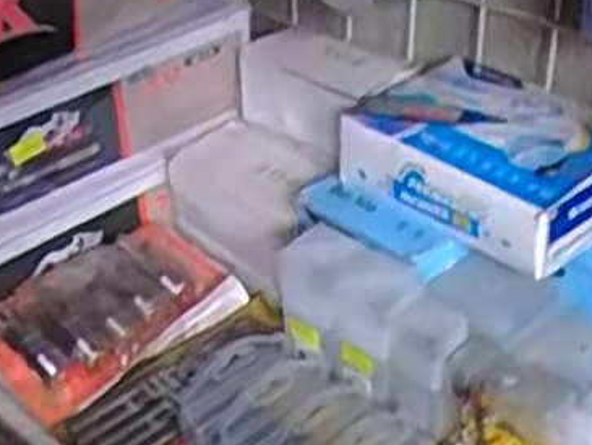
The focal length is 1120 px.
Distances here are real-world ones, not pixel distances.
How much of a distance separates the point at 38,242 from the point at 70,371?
0.317 ft

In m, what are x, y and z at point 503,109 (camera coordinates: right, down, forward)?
(0.112, -0.061, 0.610)

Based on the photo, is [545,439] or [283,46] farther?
[283,46]

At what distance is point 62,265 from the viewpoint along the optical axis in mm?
670

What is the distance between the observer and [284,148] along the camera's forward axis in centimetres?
70.7

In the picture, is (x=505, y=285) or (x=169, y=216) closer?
(x=505, y=285)

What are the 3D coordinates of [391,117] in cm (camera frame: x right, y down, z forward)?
(5.3, -5.7, 62.1)

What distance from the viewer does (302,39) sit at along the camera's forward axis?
2.303ft

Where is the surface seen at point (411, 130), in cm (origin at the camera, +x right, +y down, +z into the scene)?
(6.2, -4.9, 60.6)

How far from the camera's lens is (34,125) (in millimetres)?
639

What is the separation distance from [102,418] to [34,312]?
7.5 cm

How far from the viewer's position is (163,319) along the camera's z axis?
632 millimetres

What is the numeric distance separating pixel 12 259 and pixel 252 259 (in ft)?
0.474

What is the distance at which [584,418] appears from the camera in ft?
1.701

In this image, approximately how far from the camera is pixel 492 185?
1.823 ft

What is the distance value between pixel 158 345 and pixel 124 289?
0.137ft

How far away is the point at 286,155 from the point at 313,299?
0.514 ft

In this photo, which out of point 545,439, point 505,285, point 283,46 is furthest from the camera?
point 283,46

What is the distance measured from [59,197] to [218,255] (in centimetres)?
10.1

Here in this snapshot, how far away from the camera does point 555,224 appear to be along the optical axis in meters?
0.544

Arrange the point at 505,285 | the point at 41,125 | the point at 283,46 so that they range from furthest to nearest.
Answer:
1. the point at 283,46
2. the point at 41,125
3. the point at 505,285

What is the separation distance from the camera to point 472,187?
560 mm

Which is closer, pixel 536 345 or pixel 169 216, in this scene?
pixel 536 345
